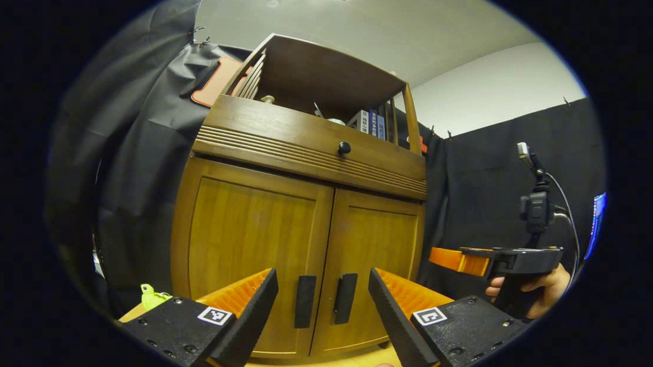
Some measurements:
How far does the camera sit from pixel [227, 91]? 324 mm.
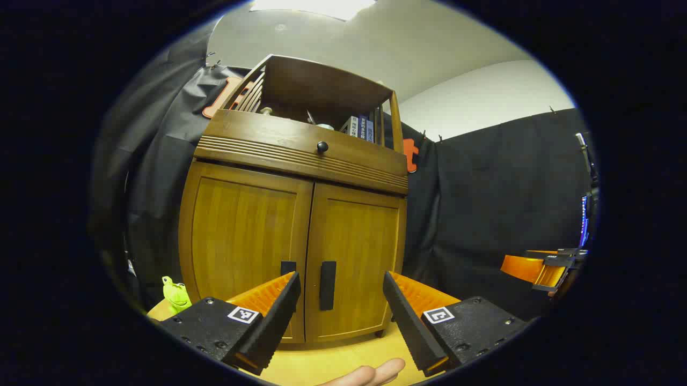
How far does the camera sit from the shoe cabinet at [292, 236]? 304 mm.
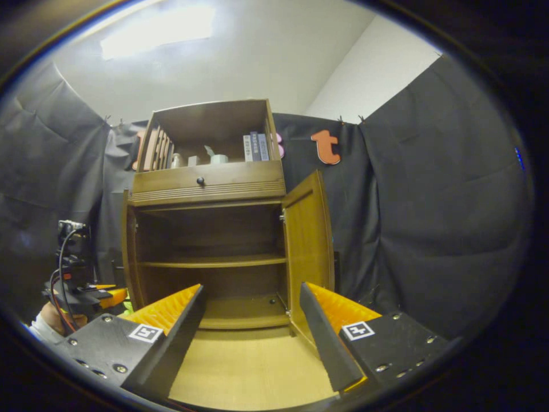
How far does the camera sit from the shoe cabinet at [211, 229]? 758 mm.
